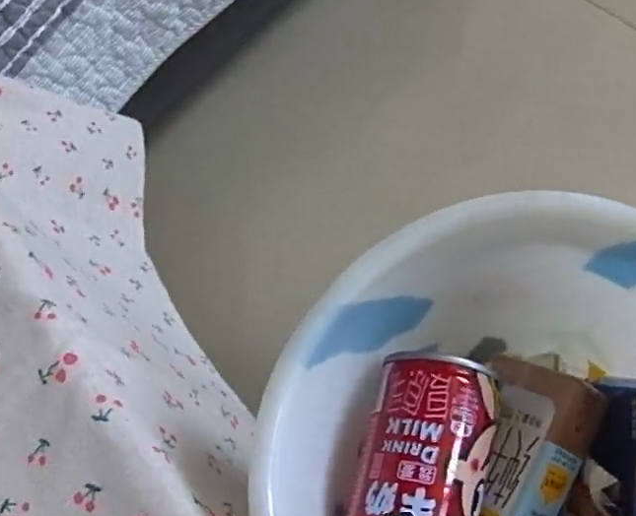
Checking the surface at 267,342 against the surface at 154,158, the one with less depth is the surface at 267,342.
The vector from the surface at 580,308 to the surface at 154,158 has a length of 51.9 centimeters.
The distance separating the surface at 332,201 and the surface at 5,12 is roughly 31.3 centimeters.
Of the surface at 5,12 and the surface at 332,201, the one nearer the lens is the surface at 5,12.
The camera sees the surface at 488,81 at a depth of 63.1 centimeters.
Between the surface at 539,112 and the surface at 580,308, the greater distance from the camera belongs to the surface at 539,112.
